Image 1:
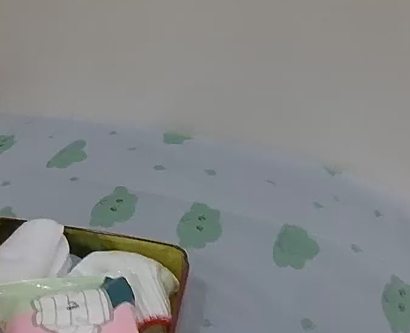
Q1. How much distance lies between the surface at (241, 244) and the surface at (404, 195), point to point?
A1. 25.6 centimetres.

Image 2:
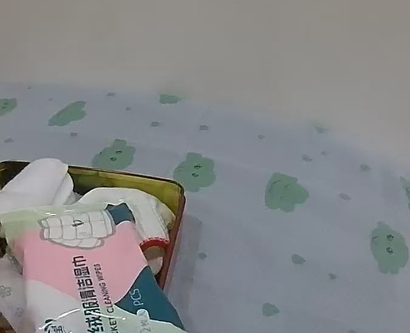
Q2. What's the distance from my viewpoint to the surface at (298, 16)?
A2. 43.8 centimetres.

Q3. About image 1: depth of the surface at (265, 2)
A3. 40.5 centimetres.

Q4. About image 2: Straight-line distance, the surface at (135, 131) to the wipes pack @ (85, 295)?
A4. 31.4 centimetres.

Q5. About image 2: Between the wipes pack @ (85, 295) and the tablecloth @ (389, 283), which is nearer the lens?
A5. The wipes pack.

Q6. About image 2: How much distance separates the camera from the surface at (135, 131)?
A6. 46.5 centimetres.

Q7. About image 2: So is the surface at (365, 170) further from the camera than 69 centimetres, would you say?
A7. Nope.

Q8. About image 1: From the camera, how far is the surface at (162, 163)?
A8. 46.5 centimetres.

